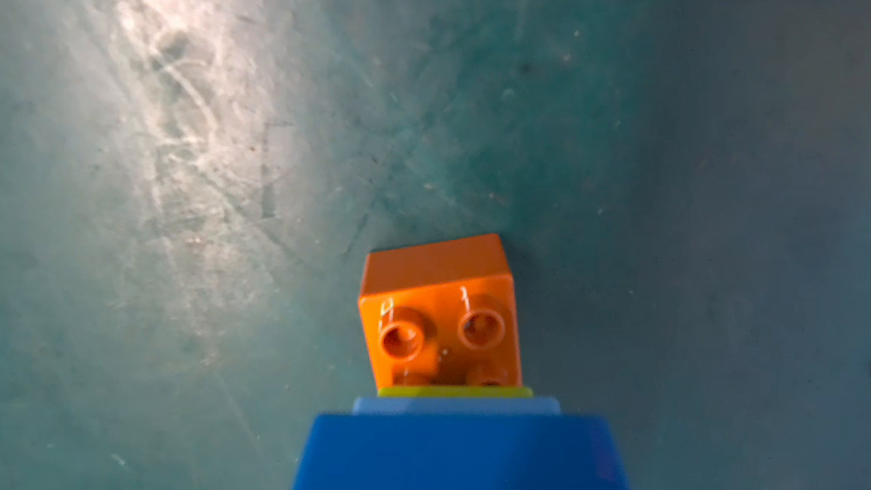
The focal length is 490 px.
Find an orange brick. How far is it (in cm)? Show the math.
Pixel: (438, 309)
Opposite edges: (362, 322), (515, 309)
Apparent span = sqrt((515 - 362)^2 + (322 - 309)^2) = 154 px
Real span ≈ 3.2 cm
Depth = focal length * real span / apparent span = 490 * 3.2 / 154 = 10.2 cm
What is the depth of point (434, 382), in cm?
10.1
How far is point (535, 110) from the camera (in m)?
0.105
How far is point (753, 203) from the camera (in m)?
0.117
